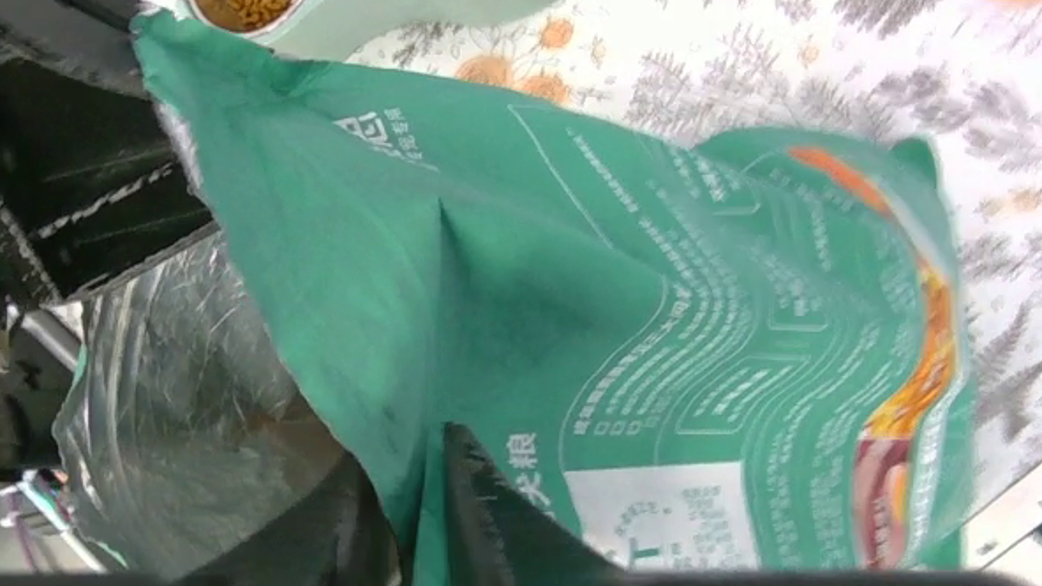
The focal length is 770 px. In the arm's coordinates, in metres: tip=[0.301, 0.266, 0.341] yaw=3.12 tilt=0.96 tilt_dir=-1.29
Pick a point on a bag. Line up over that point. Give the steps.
Bag: at (669, 311)
Going straight down, the gripper lands at: (639, 379)
Offset right in the image ≈ 0.043 m
Offset up in the image ≈ 0.025 m
Image right, in the arm's axes = (cos(yaw), sin(yaw)) = (cos(3.12), sin(3.12)) = (-1.000, 0.022)
Image up, in the arm's axes = (-sin(yaw), cos(yaw)) = (-0.022, -1.000)
Move = offset right × image right + offset up × image up = 0.043 × (-1.000, 0.022) + 0.025 × (-0.022, -1.000) = (-0.044, -0.024) m
Goal = tip + move = (0.301, 0.266) + (-0.044, -0.024) = (0.257, 0.242) m
Distance to move = √((-0.044)² + (-0.024)²) = 0.050 m
Lined up before moving (within 0.02 m)? 0.050 ≥ 0.02, so no
